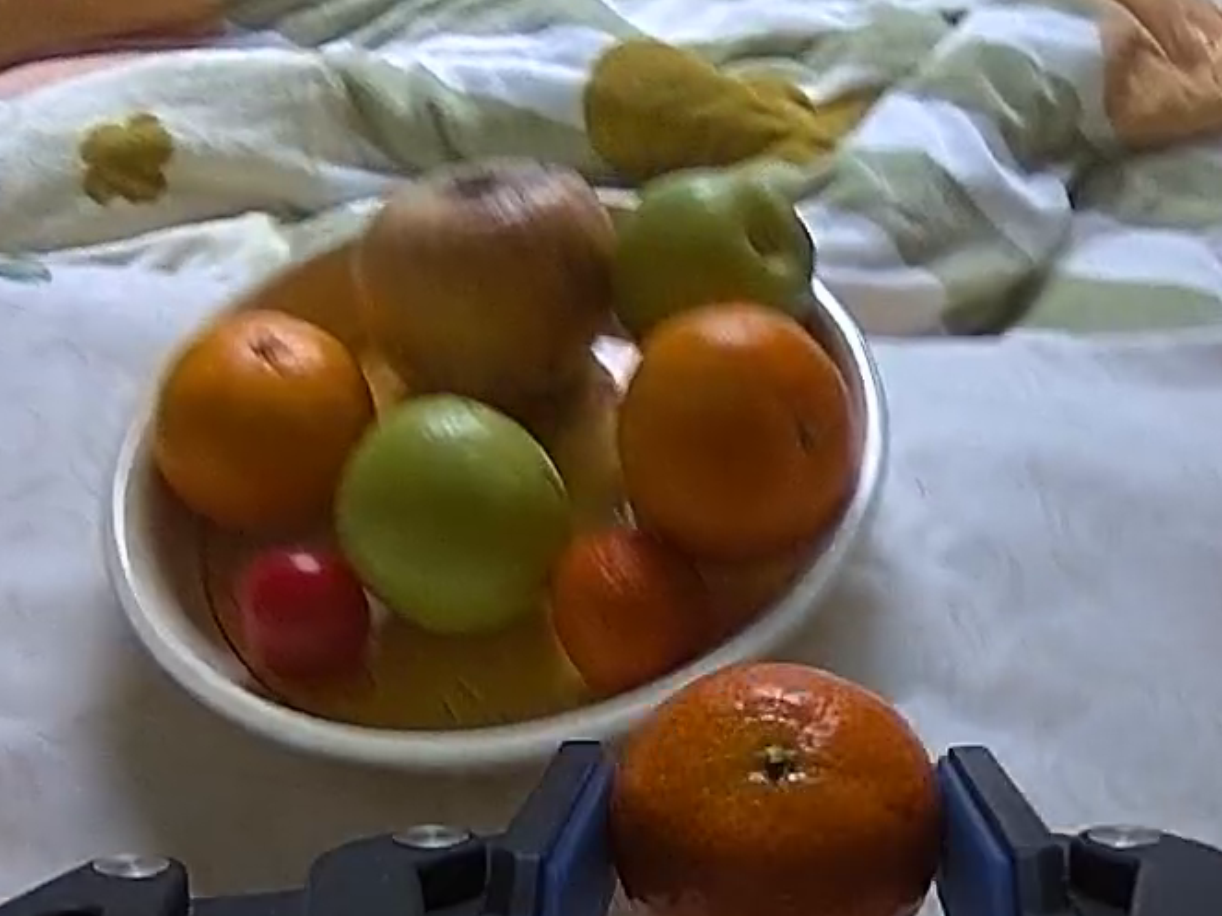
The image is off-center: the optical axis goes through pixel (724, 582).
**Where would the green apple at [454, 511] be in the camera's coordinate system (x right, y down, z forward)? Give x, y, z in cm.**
(-6.7, 1.3, 29.4)

